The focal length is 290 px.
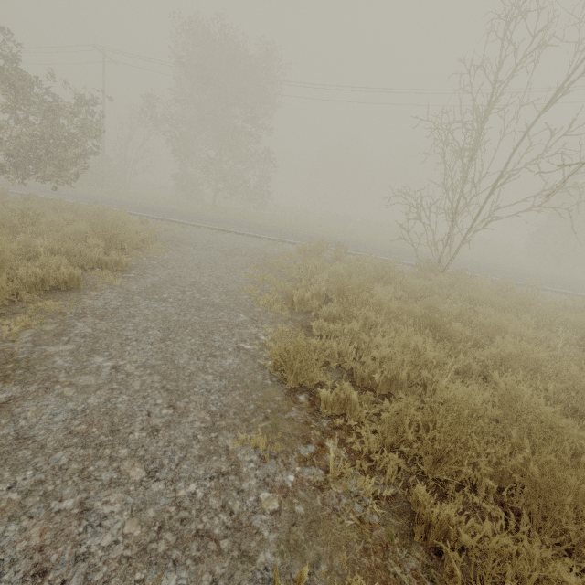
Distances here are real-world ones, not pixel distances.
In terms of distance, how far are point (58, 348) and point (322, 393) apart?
9.81 feet

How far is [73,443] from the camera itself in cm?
219

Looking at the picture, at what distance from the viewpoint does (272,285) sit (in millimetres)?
7062

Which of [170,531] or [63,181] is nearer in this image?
[170,531]

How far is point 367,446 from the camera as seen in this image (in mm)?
2498

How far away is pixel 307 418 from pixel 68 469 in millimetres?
1885

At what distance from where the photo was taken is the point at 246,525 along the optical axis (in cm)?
184

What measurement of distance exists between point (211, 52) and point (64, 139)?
1431 cm

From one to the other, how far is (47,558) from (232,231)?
1299 cm

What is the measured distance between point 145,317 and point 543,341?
697 cm

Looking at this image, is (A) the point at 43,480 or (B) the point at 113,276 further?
(B) the point at 113,276

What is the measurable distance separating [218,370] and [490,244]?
3269 cm

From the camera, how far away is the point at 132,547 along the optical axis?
5.35ft

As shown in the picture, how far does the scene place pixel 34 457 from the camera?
2045 millimetres

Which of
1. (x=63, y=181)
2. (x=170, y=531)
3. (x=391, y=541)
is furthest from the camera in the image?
(x=63, y=181)

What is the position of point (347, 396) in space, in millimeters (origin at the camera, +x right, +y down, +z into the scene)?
(557, 1045, 2947)

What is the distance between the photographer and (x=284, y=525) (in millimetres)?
1872

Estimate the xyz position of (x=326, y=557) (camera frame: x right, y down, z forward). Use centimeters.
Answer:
(20, 157, 174)

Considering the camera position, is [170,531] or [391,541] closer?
[170,531]

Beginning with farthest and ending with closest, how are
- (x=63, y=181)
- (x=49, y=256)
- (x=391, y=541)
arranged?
1. (x=63, y=181)
2. (x=49, y=256)
3. (x=391, y=541)

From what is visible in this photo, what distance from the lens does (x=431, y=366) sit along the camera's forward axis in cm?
367

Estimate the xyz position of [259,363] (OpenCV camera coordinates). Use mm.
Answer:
(-418, 888, 3668)

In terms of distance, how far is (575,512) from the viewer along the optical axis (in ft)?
6.28
